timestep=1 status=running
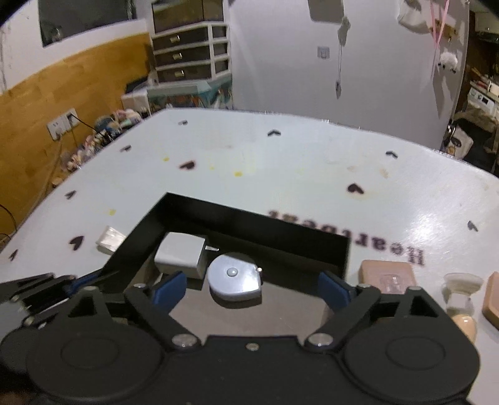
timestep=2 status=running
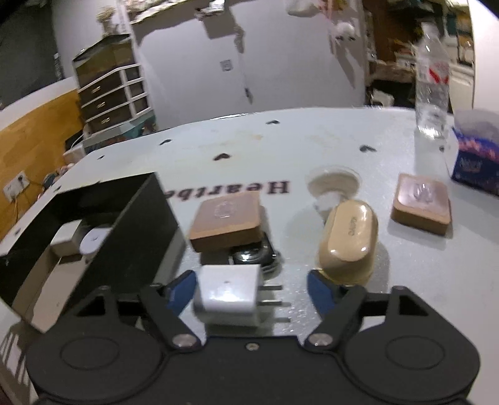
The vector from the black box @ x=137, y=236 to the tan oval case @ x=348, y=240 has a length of 0.158m.
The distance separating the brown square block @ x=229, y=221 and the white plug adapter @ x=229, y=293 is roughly 0.072m.
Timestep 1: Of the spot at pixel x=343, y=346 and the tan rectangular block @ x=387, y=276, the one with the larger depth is the tan rectangular block @ x=387, y=276.
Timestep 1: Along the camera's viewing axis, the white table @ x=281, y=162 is 0.391m out.
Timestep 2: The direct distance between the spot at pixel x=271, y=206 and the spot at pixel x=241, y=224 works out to 0.066m.
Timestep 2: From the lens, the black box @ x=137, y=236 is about 0.172m away.
